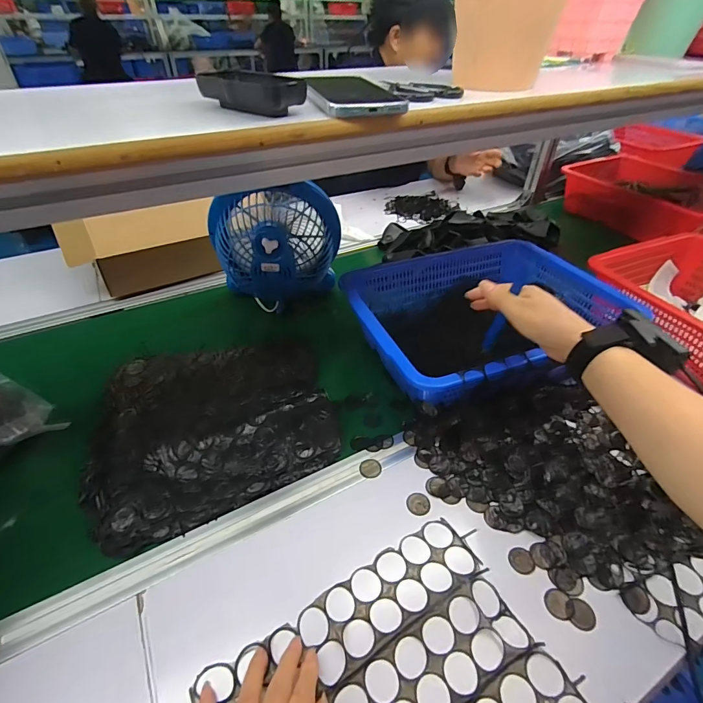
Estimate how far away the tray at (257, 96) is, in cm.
37.1
